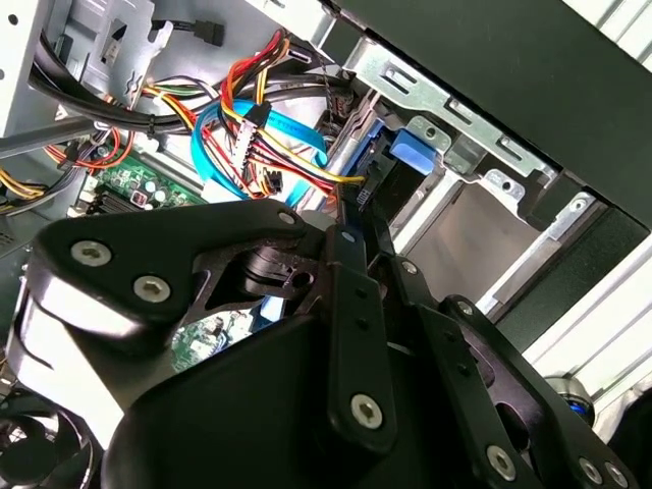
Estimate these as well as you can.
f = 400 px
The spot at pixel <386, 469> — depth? 6.6 cm
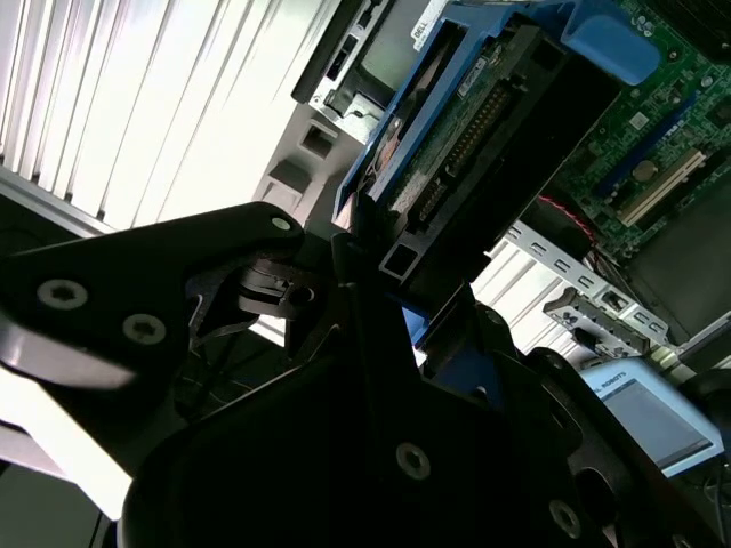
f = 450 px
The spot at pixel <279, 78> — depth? 43.0 cm
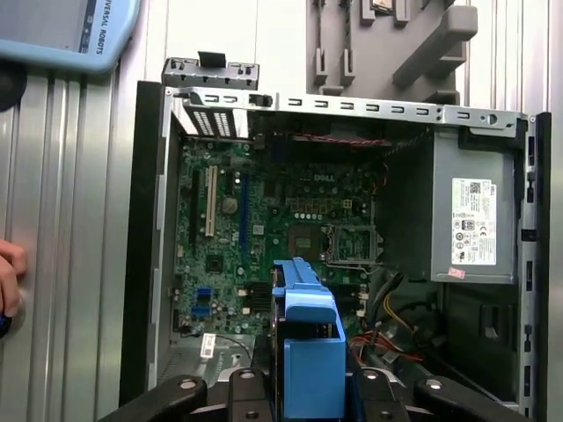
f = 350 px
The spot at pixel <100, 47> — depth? 41.1 cm
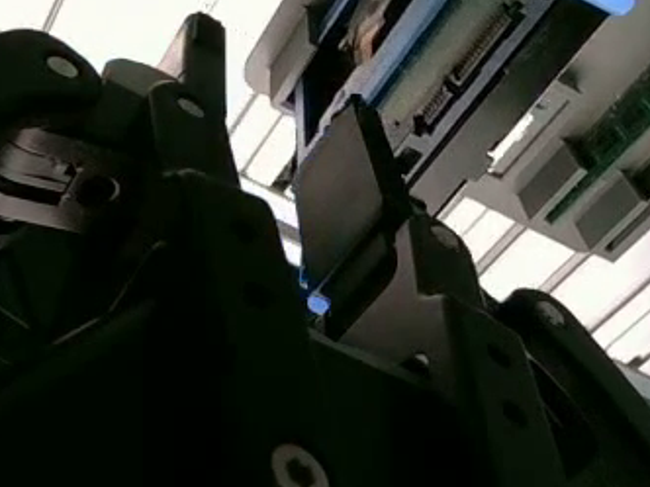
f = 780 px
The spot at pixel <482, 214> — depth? 41.9 cm
